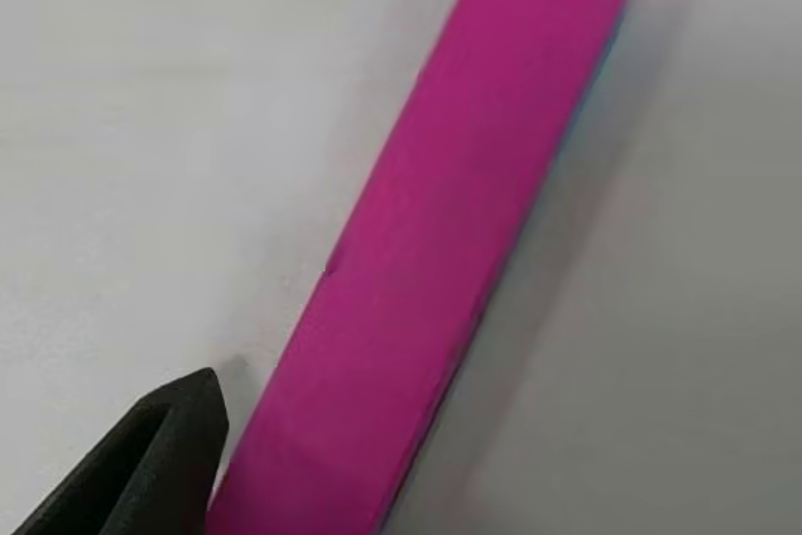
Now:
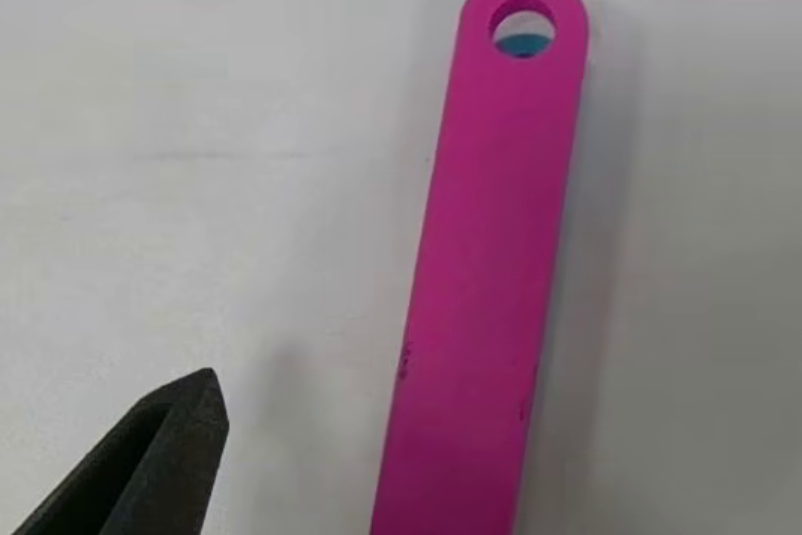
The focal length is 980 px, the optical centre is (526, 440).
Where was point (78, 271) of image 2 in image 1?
[61, 205]
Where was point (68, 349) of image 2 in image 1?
[49, 290]
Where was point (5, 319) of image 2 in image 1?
out of view
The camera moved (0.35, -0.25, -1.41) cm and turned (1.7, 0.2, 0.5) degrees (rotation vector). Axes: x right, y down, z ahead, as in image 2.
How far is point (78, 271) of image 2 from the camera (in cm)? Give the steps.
Match in image 1: (61, 205)
Lens distortion: small
Without the rotation = (61, 205) rotated by (-1.7, -0.2, -0.5) degrees = (58, 239)
Parallax in y = 239 - 271 = -32 px
Pixels from centre = 239 - 440 = -201 px
Depth = (focal length * move down - pixels from centre * move ahead) / parallax = (980 * (-0.25) - (-201) * (-1.41)) / (-32) = (-245 - 283.41) / (-32) = -528.41 / (-32) = 16.5 cm
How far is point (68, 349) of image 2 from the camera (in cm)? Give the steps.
Match in image 1: (49, 290)
Lens distortion: small
Without the rotation = (49, 290) rotated by (-1.7, -0.2, -0.5) degrees = (46, 324)
Parallax in y = 324 - 349 = -25 px
Pixels from centre = 324 - 440 = -116 px
Depth = (focal length * move down - pixels from centre * move ahead) / parallax = (980 * (-0.25) - (-116) * (-1.41)) / (-25) = (-245 - 163.56) / (-25) = -408.56 / (-25) = 16.3 cm
